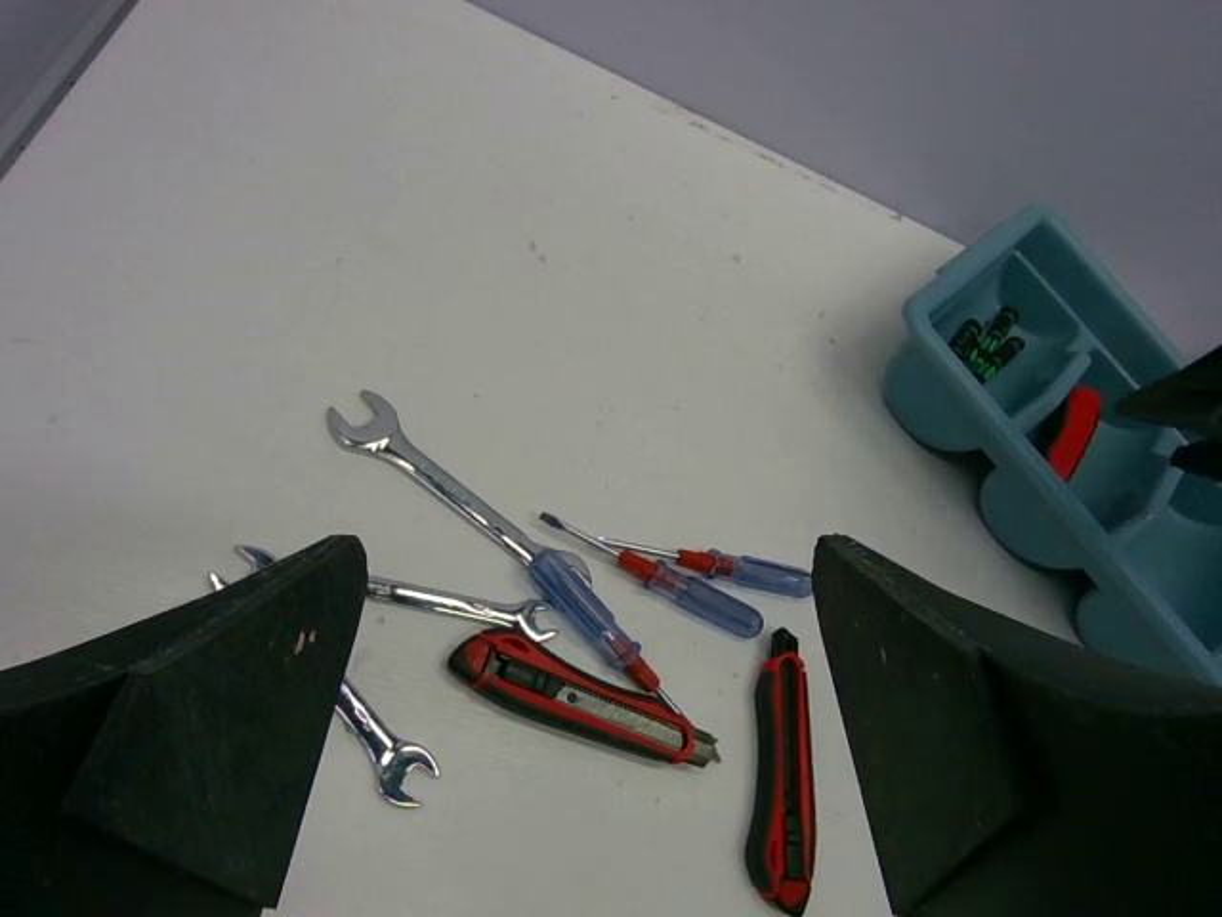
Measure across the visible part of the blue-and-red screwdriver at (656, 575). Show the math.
Physical span ≈ 15.7 cm
Endpoints: (540, 515), (759, 629)
Span in the image = √((759 − 540)² + (629 − 515)²) = 247 px
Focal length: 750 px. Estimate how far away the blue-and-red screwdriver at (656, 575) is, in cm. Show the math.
Depth = focal length × physical span / span in the image = 750 × 15.7 / 247 = 47.7 cm
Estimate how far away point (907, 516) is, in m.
0.58
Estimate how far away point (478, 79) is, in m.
0.59
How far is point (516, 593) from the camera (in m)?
0.43
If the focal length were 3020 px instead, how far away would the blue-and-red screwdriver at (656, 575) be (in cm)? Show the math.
Depth = focal length × physical span / span in the image = 3020 × 15.7 / 247 = 192.0 cm
